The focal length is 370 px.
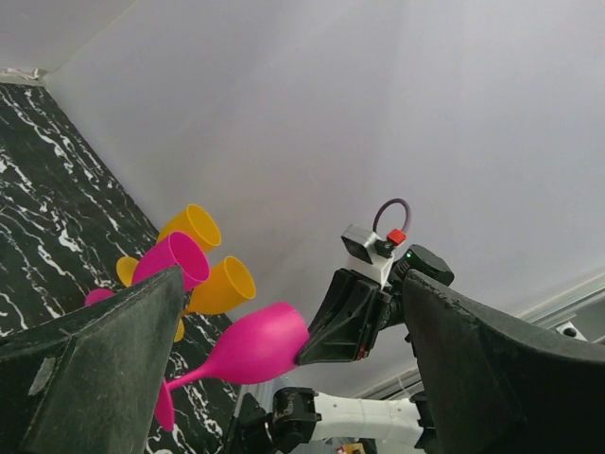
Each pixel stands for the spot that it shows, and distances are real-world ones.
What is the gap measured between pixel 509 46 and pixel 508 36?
1.8 cm

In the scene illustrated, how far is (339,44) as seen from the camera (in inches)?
27.84

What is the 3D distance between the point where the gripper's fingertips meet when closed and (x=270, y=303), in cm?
76.3

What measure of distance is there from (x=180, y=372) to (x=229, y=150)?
443 mm

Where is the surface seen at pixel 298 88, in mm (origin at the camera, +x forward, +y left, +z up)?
(739, -5, 281)

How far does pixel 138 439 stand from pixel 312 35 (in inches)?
29.37

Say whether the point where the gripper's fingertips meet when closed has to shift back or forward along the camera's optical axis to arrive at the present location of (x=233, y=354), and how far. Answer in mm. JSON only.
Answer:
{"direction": "forward", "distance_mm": 236}

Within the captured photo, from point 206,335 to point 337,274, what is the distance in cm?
39.7

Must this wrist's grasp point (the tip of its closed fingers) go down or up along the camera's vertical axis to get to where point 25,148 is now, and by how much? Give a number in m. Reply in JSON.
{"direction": "up", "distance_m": 0.150}

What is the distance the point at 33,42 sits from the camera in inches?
25.87

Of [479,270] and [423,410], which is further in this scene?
[479,270]

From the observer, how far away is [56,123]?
27.36 inches

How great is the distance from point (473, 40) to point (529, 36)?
3.97 inches

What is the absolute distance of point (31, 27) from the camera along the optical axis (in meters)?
0.621

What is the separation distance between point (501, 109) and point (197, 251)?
630 millimetres

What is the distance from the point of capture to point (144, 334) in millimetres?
111

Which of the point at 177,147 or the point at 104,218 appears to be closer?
the point at 104,218

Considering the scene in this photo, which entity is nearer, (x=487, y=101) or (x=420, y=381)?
(x=487, y=101)

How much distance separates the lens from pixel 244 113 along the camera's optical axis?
0.763m

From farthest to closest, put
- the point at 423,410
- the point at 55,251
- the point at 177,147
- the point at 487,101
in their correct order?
1. the point at 177,147
2. the point at 487,101
3. the point at 423,410
4. the point at 55,251

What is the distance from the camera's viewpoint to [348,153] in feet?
2.513

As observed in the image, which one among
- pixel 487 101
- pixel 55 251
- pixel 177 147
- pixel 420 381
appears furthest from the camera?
pixel 420 381

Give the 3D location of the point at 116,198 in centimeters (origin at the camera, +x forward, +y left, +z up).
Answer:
(73.6, 35.8, 6.2)

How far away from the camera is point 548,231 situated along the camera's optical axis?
0.788 meters

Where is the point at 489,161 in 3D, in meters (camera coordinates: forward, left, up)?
(0.747, -0.393, 0.138)

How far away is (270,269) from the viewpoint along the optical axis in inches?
34.08

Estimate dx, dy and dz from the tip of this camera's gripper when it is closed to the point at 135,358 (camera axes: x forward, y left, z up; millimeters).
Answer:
(-44, 44, -18)
